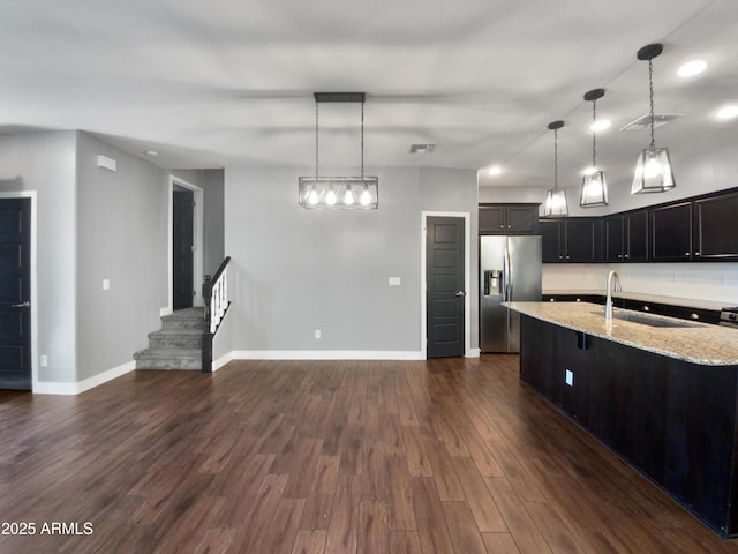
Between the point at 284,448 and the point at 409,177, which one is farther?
the point at 409,177

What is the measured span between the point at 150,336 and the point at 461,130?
4990mm

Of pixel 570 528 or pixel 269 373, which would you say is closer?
pixel 570 528

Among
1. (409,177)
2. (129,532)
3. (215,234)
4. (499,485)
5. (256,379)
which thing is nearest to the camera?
(129,532)

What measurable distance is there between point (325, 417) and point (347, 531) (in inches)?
53.4

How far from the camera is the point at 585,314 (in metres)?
3.04

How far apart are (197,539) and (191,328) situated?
384 cm

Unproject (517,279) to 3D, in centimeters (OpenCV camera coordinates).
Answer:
(238, 5, 525)

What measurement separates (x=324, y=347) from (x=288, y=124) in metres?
3.08

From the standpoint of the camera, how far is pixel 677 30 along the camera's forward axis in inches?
81.4

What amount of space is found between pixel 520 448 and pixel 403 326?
2.56 m

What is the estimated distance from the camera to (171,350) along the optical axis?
183 inches

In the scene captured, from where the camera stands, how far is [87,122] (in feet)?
11.2

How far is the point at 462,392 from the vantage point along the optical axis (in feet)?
12.0

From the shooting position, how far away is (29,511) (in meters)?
1.89

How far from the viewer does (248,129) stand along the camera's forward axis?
11.7 ft

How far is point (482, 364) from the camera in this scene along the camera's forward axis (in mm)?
4730

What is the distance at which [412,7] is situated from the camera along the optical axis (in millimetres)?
1900

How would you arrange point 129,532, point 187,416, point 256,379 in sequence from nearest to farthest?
point 129,532 < point 187,416 < point 256,379

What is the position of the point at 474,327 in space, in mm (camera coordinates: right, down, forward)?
(1644, 781, 5094)

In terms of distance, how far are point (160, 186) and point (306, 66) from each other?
3758 millimetres

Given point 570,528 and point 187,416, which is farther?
point 187,416

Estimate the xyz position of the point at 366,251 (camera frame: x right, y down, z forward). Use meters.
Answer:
(-0.04, -0.39, 4.94)
